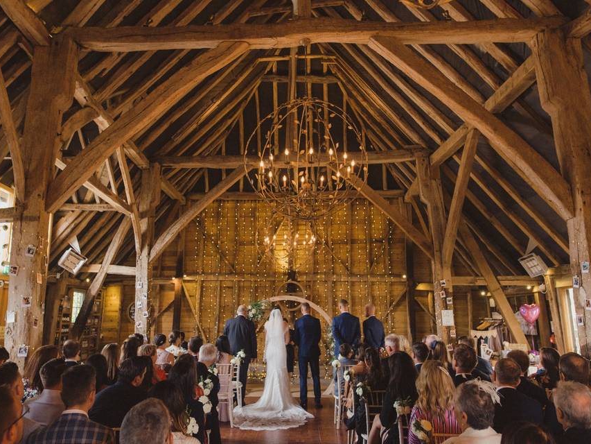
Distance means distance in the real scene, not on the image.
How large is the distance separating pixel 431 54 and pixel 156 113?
15.3 ft

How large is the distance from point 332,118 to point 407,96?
344cm

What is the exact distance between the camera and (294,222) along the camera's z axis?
12758 mm

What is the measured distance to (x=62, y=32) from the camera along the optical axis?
5.83 metres

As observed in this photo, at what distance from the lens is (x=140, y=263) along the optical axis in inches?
374

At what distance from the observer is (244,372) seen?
24.3 feet

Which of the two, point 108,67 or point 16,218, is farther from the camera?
point 108,67

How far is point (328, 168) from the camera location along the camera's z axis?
8978mm

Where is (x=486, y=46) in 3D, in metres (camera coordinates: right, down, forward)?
(2.80, -2.58, 6.49)

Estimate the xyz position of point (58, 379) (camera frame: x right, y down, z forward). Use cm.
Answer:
(-155, 103, 285)

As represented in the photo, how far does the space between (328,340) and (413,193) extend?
4586mm

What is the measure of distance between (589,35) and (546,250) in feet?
16.3

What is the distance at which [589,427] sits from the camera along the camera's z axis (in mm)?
2239

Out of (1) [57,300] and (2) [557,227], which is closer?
(2) [557,227]

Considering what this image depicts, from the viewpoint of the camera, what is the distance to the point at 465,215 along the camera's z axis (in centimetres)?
1070

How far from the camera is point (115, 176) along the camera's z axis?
32.1 ft

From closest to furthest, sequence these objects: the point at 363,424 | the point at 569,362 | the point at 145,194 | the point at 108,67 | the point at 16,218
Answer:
the point at 569,362, the point at 363,424, the point at 16,218, the point at 108,67, the point at 145,194

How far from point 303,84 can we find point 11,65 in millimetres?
6886

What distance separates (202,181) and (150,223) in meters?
3.72

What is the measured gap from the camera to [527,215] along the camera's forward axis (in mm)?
8964

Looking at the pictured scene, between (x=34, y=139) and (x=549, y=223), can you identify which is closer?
(x=34, y=139)

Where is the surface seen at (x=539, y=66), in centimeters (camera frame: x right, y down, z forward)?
(311, -198, 565)

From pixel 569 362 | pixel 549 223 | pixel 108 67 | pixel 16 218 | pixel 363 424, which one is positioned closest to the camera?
pixel 569 362
